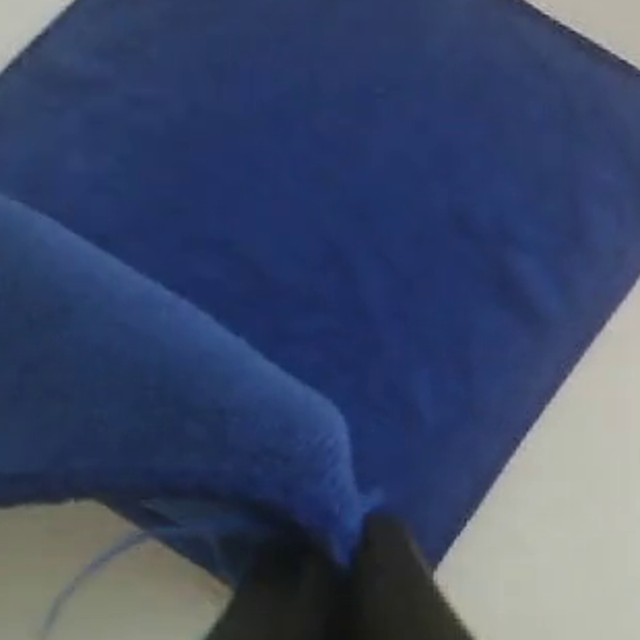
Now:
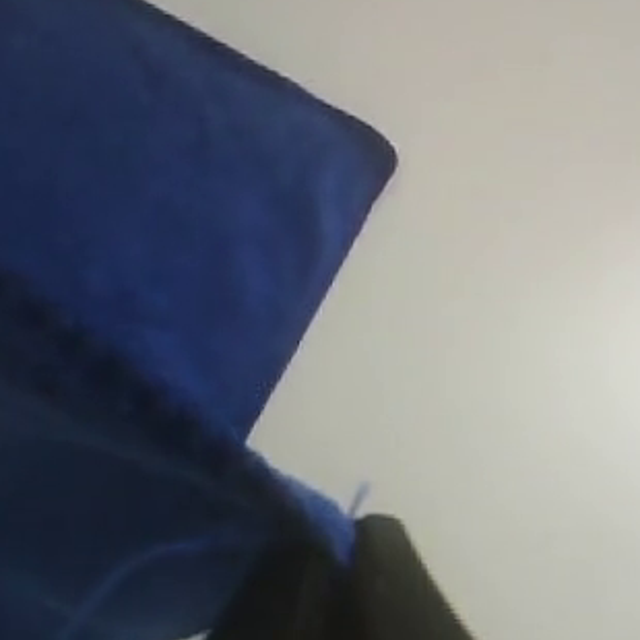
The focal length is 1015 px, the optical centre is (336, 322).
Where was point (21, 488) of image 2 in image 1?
[420, 355]
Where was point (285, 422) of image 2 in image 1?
[620, 339]
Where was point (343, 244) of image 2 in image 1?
out of view
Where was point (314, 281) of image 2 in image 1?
out of view
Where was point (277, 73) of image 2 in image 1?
[635, 68]
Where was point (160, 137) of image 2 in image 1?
[538, 111]
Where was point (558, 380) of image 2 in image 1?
out of view
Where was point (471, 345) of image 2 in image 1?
out of view
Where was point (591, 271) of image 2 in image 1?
out of view
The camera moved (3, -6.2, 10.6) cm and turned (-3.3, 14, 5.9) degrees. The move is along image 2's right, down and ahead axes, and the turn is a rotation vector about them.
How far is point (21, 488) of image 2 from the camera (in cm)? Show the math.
Match in image 1: (420, 355)
Lens distortion: small
Corrected for the turn = (420, 355) rotated by (3.3, -14, -5.9) degrees = (171, 300)
Disparity in y = 300 − 488 = -188 px
Pixels from centre = 300 − 322 = -22 px
Depth = (focal length × move down − pixels from centre × move ahead) / disparity = (1015 × (-6.2) − (-22) × 10.6) / (-188) = (-6293 − (-233.2)) / (-188) = -6059.8 / (-188) = 32.2 cm
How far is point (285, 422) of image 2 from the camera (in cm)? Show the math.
Match in image 1: (620, 339)
Lens distortion: small
Corrected for the turn = (620, 339) rotated by (3.3, -14, -5.9) degrees = (363, 265)
Disparity in y = 265 − 422 = -157 px
Pixels from centre = 265 − 322 = -57 px
Depth = (focal length × move down − pixels from centre × move ahead) / disparity = (1015 × (-6.2) − (-57) × 10.6) / (-157) = (-6293 − (-604.2)) / (-157) = -5688.8 / (-157) = 36.2 cm
